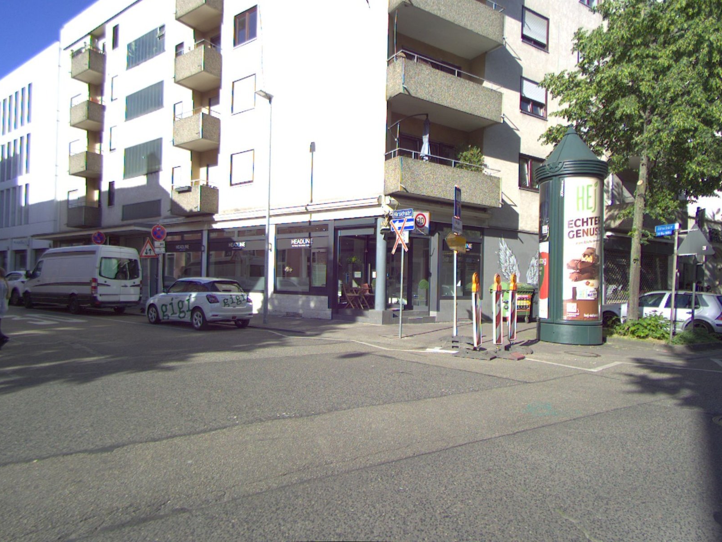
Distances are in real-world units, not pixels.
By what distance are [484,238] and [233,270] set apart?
12144mm

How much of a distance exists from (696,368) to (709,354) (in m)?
2.89

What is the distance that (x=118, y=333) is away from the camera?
11.1 meters

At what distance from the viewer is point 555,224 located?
1134 cm

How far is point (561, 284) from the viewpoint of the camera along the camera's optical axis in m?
11.2

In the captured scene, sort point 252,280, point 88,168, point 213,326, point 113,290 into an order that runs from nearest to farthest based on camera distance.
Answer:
point 213,326 → point 113,290 → point 252,280 → point 88,168

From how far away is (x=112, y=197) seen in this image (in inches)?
956

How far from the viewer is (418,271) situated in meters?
20.5

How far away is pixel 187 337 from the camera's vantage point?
10.7 m

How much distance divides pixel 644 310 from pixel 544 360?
7754 mm

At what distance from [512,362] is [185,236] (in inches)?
743

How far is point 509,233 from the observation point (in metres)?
17.8

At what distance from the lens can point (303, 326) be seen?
540 inches

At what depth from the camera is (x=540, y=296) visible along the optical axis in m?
11.7

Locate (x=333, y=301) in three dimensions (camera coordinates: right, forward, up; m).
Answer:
(-1.00, 15.73, -1.02)

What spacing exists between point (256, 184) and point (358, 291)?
19.4 feet

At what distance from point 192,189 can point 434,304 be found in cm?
1105

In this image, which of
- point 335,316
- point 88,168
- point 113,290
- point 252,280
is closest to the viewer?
point 335,316

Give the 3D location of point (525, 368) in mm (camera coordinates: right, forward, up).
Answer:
(2915, 7981, -1656)

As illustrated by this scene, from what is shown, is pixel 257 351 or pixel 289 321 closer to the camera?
pixel 257 351

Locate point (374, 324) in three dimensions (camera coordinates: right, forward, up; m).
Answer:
(0.40, 14.06, -1.64)

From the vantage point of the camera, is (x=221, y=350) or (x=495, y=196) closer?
(x=221, y=350)
